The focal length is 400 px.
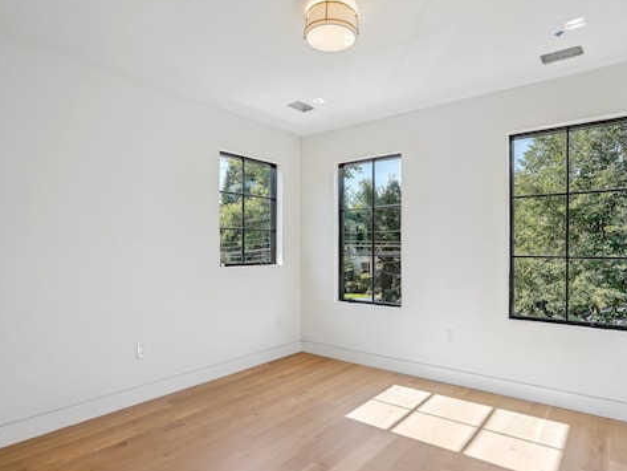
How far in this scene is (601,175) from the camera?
3.11 meters

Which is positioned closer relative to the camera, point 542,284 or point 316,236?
point 542,284

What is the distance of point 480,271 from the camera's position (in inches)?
141

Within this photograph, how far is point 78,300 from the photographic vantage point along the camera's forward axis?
309cm

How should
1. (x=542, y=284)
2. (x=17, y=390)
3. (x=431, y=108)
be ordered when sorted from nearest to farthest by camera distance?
1. (x=17, y=390)
2. (x=542, y=284)
3. (x=431, y=108)

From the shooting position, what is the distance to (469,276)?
3647 millimetres

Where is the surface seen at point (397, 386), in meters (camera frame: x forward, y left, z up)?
(3.68, -0.80, -1.45)

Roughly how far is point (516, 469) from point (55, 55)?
4.18 m

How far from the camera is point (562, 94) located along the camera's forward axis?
127 inches

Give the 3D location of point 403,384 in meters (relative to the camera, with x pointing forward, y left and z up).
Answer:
(3.74, -0.88, -1.45)

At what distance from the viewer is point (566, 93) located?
126 inches

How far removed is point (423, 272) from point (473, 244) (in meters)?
0.59

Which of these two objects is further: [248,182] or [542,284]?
[248,182]

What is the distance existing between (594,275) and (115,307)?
3.91 m

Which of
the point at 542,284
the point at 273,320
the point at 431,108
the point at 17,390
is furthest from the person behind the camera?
the point at 273,320

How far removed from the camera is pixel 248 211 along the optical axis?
4.52m

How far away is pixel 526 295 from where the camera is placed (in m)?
3.41

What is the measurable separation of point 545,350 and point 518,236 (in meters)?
1.00

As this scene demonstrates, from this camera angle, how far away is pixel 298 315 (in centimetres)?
507

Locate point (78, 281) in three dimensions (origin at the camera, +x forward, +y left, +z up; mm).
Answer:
(3100, 1781, -361)

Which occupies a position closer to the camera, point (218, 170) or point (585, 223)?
point (585, 223)

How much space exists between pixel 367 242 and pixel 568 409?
8.14ft

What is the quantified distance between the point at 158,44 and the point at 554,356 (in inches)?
153
